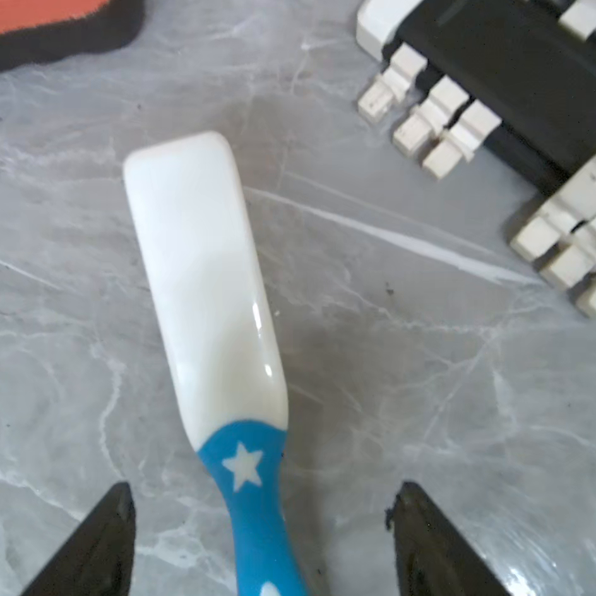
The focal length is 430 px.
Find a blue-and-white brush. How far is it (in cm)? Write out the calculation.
Position in the image: (208, 280)
Edges: (178, 408), (285, 382)
Apparent span = √((285 - 178)² + (408 - 382)²) = 110 px
Actual span ≈ 3.3 cm
Depth = focal length · actual span / apparent span = 430 · 3.3 / 110 = 12.9 cm
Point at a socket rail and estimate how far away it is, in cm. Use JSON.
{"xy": [574, 77], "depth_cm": 14.5}
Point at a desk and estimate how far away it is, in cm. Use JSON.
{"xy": [346, 280], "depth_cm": 16.2}
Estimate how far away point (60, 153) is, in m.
0.197
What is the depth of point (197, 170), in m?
0.129
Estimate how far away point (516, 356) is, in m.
0.146
